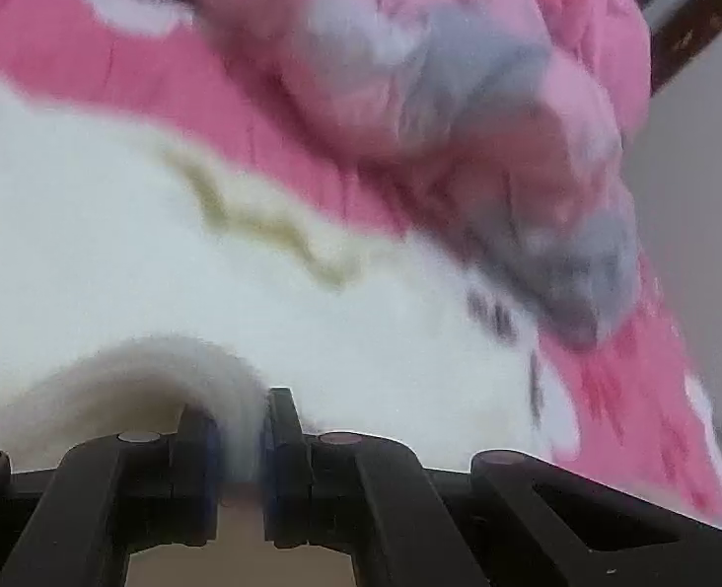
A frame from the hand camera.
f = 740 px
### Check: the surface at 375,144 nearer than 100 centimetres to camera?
yes

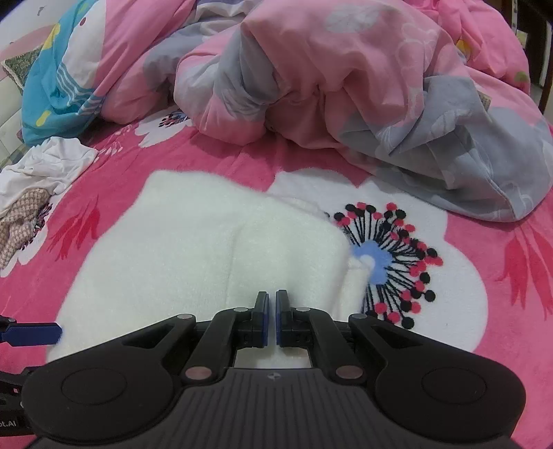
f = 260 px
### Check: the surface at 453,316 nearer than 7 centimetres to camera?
no

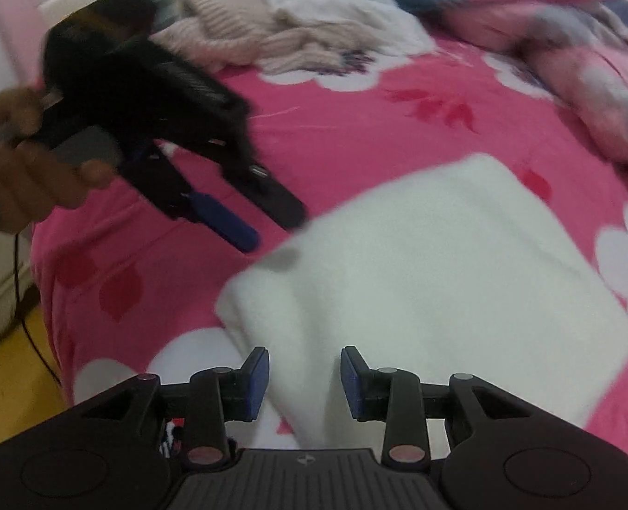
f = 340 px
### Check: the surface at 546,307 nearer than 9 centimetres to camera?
no

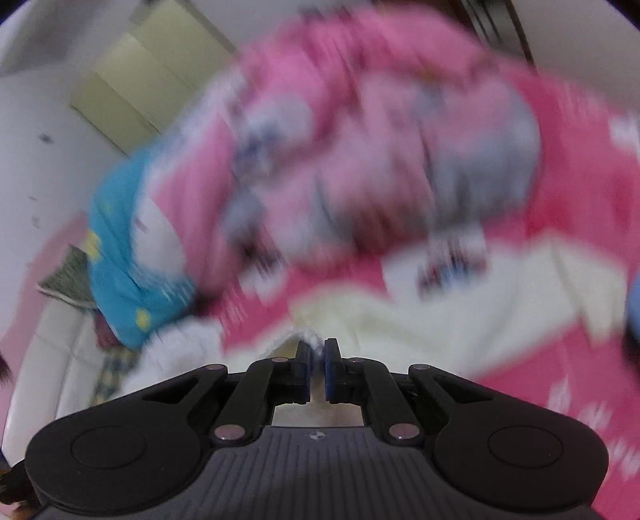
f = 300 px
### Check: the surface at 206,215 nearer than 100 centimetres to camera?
yes

